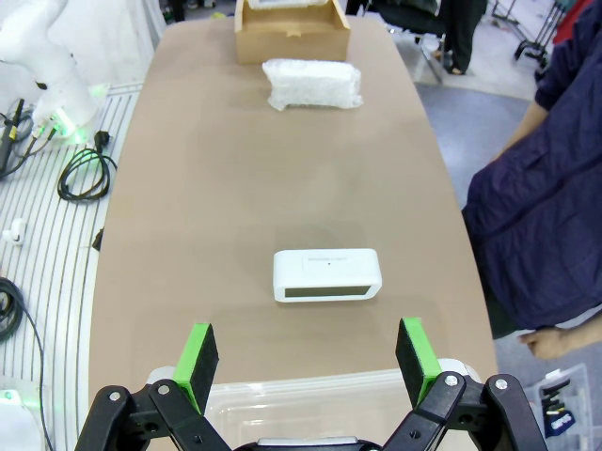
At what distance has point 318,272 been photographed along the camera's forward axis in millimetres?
410

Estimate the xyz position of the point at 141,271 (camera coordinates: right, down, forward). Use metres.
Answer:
(-0.237, 0.057, 0.471)

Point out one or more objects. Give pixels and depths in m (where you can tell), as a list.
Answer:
- unwrapped clock (328, 274): 0.409 m
- clear bin (330, 400)

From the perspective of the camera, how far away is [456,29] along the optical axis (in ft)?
6.536

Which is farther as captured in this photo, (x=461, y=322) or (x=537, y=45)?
(x=537, y=45)

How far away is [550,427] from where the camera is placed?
1092mm

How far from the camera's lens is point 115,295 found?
451 mm

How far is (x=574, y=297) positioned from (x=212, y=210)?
62.9 cm

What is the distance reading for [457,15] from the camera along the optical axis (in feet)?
6.208

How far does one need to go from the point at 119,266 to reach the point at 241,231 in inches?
7.77

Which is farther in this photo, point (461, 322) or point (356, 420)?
point (461, 322)

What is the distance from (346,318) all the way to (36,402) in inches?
24.25

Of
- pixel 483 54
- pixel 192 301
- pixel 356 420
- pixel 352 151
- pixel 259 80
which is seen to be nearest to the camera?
pixel 356 420

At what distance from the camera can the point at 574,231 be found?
15.92 inches

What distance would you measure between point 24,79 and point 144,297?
1.855 metres

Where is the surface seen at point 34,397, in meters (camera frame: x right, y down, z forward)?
(-0.521, 0.323, 0.464)

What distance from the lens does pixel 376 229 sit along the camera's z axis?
0.519m

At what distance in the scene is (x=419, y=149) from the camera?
599mm
